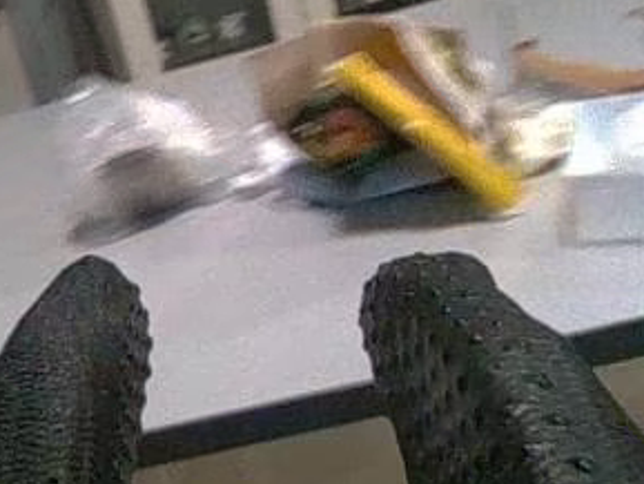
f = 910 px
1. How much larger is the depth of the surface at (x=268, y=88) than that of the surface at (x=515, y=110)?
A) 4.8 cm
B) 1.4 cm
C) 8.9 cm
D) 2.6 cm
C) 8.9 cm
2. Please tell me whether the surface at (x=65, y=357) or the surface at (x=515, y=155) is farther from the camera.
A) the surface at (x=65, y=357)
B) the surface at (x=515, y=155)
B) the surface at (x=515, y=155)
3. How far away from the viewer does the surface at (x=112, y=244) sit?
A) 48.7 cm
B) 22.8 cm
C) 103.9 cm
A) 48.7 cm
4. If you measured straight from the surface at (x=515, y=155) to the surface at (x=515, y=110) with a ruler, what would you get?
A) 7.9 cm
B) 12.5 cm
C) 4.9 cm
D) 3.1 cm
D) 3.1 cm
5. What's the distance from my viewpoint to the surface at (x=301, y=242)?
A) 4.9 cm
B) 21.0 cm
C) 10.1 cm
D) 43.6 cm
D) 43.6 cm
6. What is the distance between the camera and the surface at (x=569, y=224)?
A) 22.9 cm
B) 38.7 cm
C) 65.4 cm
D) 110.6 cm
B) 38.7 cm
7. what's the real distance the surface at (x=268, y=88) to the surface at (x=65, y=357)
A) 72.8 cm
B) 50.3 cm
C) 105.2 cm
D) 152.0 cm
B) 50.3 cm
